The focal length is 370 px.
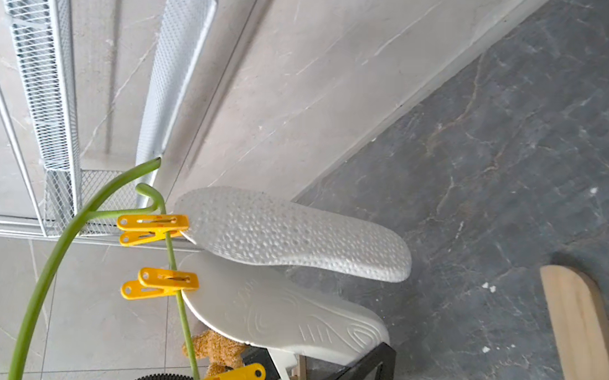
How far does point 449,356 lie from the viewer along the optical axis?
38.3 cm

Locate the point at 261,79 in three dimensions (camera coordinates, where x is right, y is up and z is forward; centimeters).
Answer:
(-5.5, 12.0, 44.4)

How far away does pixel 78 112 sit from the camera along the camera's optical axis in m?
0.465

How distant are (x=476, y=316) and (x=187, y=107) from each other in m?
0.392

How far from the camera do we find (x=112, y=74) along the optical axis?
16.31 inches

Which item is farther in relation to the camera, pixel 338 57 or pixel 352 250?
pixel 338 57

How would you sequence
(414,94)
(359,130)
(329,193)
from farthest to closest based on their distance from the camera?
(329,193)
(359,130)
(414,94)

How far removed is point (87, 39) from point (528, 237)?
0.451 metres

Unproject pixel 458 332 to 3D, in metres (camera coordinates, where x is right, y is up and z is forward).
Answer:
(0.148, -0.132, 0.380)

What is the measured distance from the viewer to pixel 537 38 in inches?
14.07

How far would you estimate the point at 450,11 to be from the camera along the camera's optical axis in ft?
1.257

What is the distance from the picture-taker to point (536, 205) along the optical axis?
337 millimetres

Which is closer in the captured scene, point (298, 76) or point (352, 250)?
point (352, 250)

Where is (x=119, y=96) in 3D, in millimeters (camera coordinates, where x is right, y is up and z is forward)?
(-234, 109, 447)

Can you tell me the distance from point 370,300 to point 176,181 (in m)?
0.380

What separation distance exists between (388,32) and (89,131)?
1.339ft

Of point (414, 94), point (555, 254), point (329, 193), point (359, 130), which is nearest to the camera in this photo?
point (555, 254)

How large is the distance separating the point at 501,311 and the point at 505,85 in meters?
0.193

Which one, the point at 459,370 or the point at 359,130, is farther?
the point at 359,130

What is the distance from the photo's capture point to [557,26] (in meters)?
0.344

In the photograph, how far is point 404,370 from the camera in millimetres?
430

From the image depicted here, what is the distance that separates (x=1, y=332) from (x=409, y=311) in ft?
2.595

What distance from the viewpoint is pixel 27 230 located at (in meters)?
0.749
